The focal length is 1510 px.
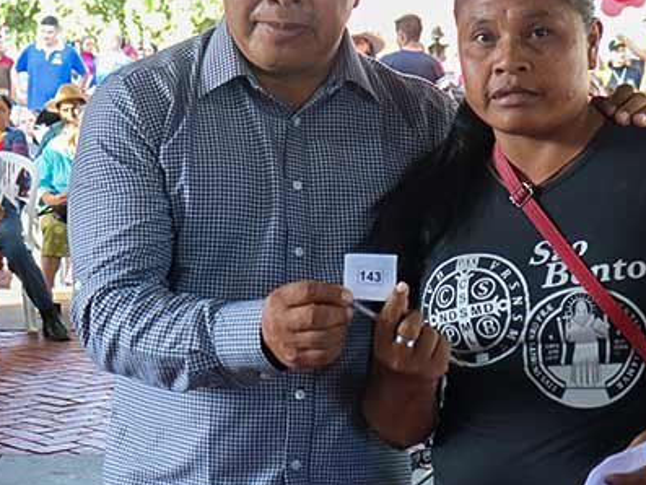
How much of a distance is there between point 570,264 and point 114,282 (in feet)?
1.61

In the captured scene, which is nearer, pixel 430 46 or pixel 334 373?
pixel 334 373

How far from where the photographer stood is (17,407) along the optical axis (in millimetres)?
6412

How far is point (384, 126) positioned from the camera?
5.76ft

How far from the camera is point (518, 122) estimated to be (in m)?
1.60

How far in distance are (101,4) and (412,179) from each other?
9584mm

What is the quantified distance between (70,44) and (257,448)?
931cm

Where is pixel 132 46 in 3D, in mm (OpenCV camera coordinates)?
(-1248, -1289, 10065)

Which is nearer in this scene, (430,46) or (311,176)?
(311,176)

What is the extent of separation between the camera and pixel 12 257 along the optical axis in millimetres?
8118

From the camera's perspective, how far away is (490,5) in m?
1.61

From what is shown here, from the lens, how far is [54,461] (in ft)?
17.2

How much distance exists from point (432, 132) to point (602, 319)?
1.08ft

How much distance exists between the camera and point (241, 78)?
5.63 feet

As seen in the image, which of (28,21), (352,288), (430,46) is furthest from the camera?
(28,21)

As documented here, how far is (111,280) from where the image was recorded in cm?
166

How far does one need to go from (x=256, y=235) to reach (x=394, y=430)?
0.27 meters

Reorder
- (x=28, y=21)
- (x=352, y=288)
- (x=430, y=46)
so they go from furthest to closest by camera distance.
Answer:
1. (x=28, y=21)
2. (x=430, y=46)
3. (x=352, y=288)

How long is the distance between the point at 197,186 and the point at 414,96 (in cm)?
29

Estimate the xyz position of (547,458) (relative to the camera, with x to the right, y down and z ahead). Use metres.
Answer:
(0.25, 0.24, 1.65)

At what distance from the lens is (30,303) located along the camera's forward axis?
28.0ft

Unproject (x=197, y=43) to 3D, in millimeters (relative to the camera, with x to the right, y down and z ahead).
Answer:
(-145, -232, 1780)
